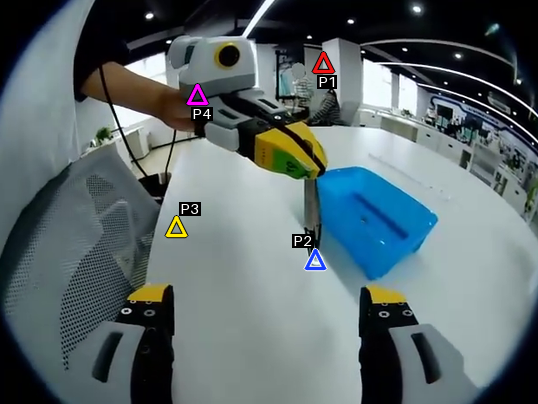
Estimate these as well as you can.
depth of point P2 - 8 in.
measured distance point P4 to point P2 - 8 in.
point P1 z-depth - 139 in.
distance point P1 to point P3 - 201 in.
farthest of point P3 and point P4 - Point P3.
